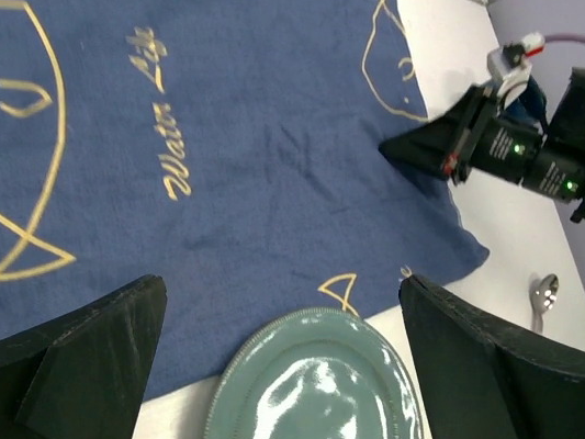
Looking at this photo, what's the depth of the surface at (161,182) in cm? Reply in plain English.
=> Approximately 32.8 centimetres.
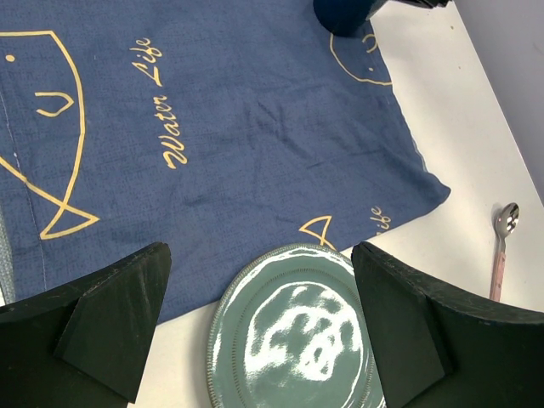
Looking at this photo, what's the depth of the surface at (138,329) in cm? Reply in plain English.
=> Approximately 11.6 centimetres.
